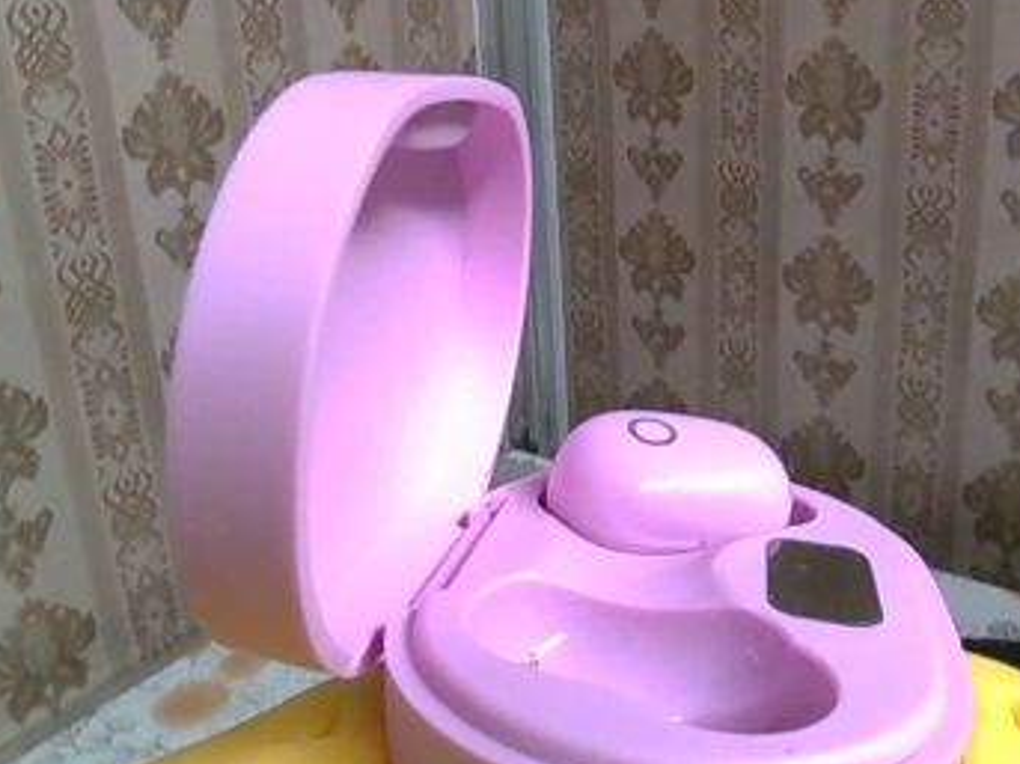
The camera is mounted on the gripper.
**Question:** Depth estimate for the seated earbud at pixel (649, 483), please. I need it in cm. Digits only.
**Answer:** 9.3

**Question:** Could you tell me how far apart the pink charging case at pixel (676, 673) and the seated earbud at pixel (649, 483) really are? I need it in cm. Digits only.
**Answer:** 1.7

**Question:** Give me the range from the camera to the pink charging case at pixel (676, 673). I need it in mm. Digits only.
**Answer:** 80

